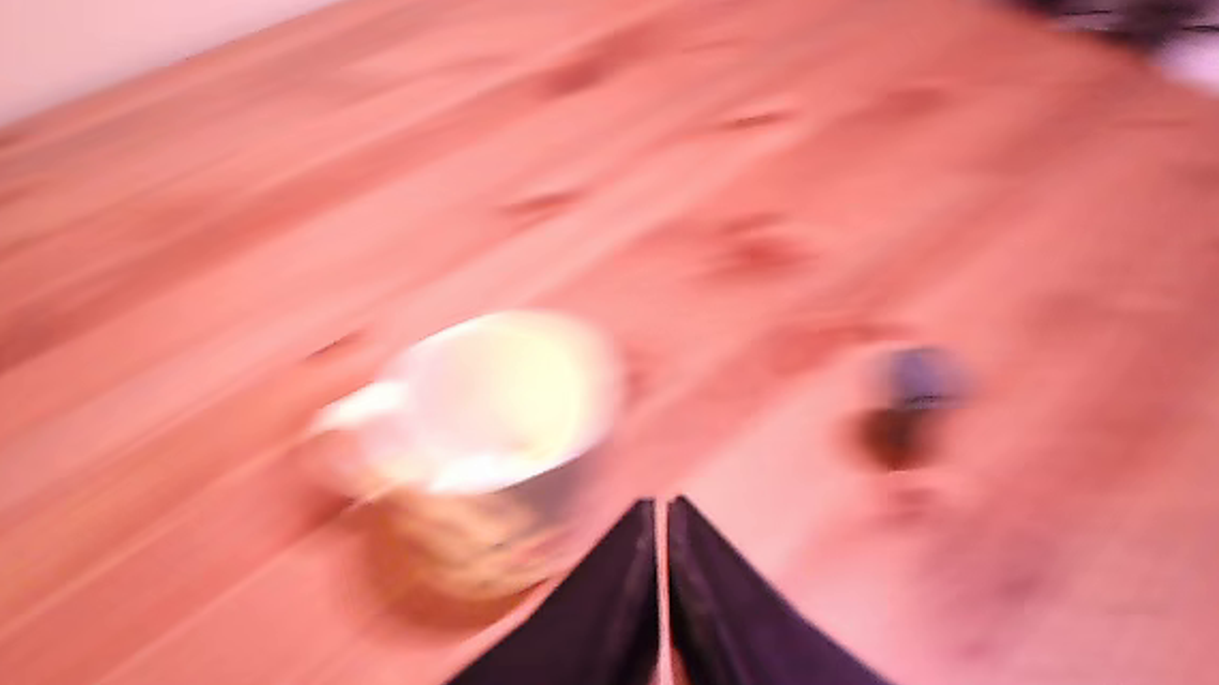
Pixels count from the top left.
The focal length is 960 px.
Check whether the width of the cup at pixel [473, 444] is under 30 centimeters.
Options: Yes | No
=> Yes
